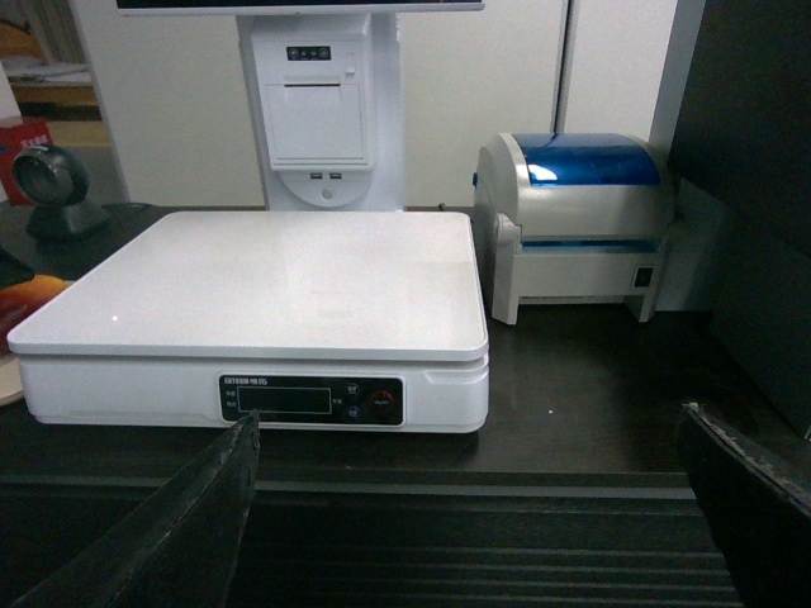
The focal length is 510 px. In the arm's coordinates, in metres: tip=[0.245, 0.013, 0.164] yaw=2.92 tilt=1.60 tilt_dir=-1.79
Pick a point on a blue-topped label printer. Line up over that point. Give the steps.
Blue-topped label printer: pixel (577, 222)
Spot straight below the gripper: below the image
Offset right in the image ≈ 0.139 m
Offset up in the image ≈ 0.395 m
Image right, in the arm's axes = (cos(yaw), sin(yaw)) = (cos(2.92), sin(2.92)) = (-0.976, 0.220)
Image up, in the arm's axes = (-sin(yaw), cos(yaw)) = (-0.220, -0.976)
Move = offset right · image right + offset up · image up = 0.139 · (-0.976, 0.220) + 0.395 · (-0.220, -0.976) = (-0.223, -0.355) m
New position = tip + move = (0.245, 0.013) + (-0.223, -0.355) = (0.022, -0.342) m
Distance to move = √((-0.223)² + (-0.355)²) = 0.419 m
Lined up before moving (within 0.02 m)? 0.419 ≥ 0.02, so no
